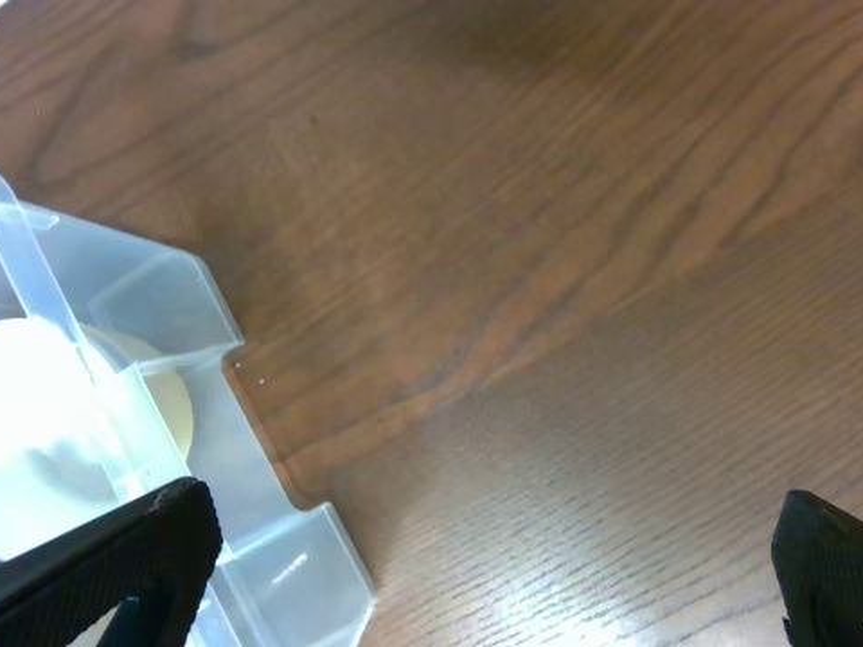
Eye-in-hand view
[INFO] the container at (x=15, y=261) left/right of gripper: left
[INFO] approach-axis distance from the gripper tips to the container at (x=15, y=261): 13 cm
